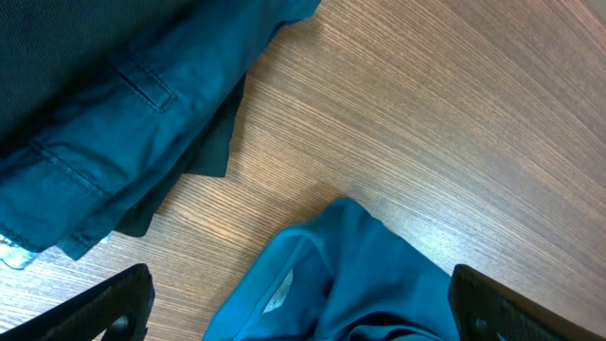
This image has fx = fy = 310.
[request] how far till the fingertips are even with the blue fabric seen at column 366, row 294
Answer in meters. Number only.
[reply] 0.115
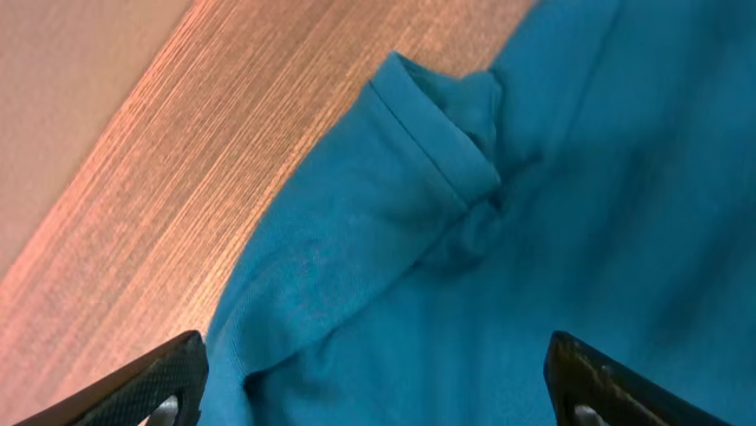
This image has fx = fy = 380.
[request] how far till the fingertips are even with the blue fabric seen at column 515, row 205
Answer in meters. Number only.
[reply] 0.095
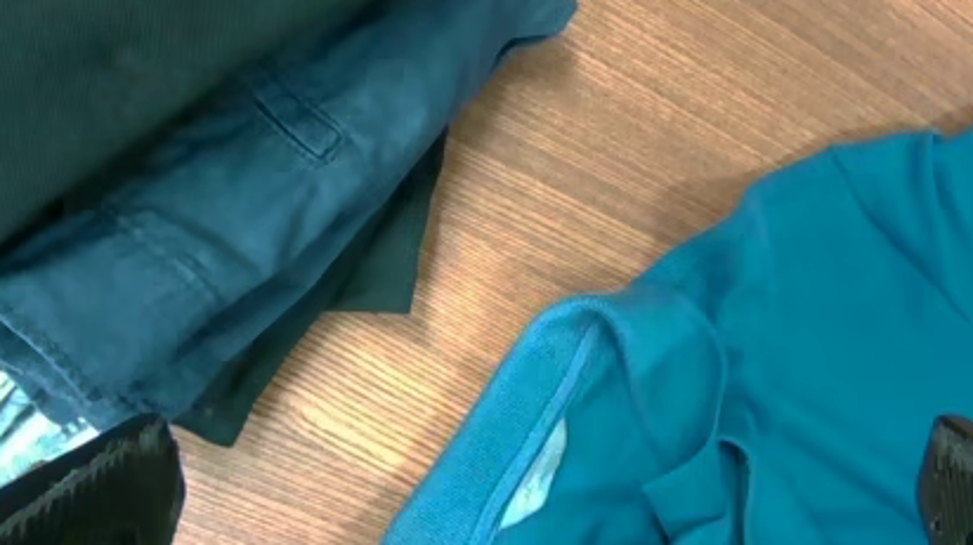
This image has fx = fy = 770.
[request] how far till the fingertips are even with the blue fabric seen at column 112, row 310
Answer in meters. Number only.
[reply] 0.093
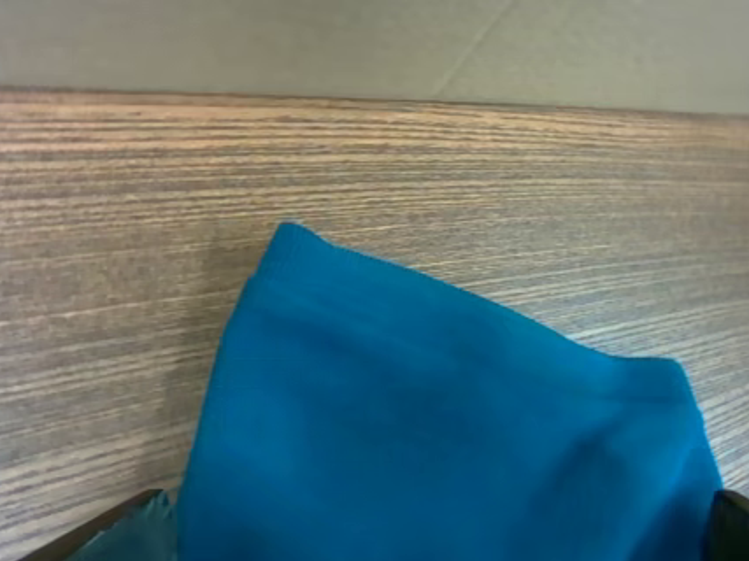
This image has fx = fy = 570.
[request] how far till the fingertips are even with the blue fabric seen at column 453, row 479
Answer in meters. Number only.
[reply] 0.063
